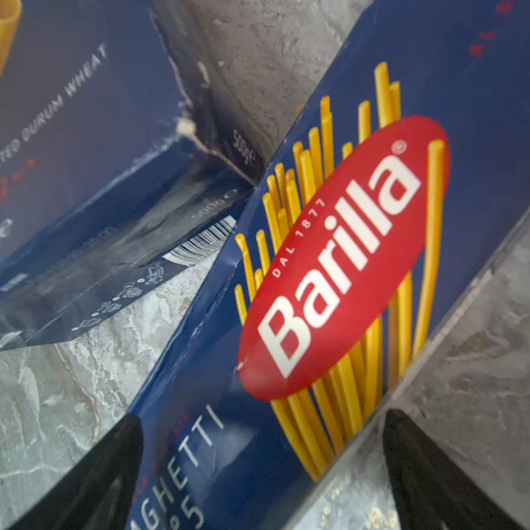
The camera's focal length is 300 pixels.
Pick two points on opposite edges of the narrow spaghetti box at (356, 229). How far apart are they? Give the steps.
Actual size ≈ 6.7 cm
Edge pixels: (268, 165), (459, 304)
Size in the image = √((459 − 268)² + (304 − 165)²) = 236 px
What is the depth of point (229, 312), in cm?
9.5
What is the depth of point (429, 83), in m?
0.077
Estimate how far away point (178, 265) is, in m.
0.137
